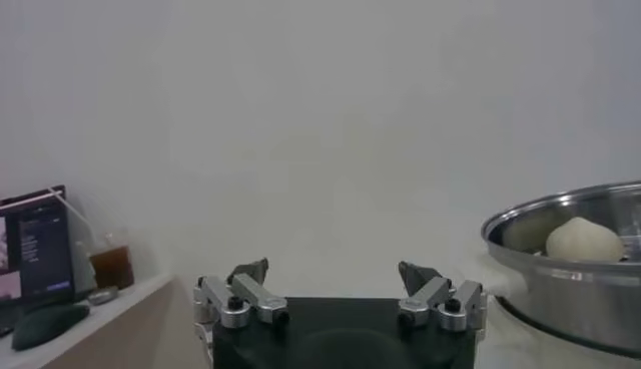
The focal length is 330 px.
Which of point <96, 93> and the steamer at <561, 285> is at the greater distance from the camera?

point <96, 93>

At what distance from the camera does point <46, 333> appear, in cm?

46 centimetres

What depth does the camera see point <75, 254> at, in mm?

718 millimetres

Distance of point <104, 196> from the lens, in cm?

73 centimetres

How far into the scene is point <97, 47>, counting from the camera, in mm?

689 millimetres

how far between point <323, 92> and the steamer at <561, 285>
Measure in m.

0.51 metres

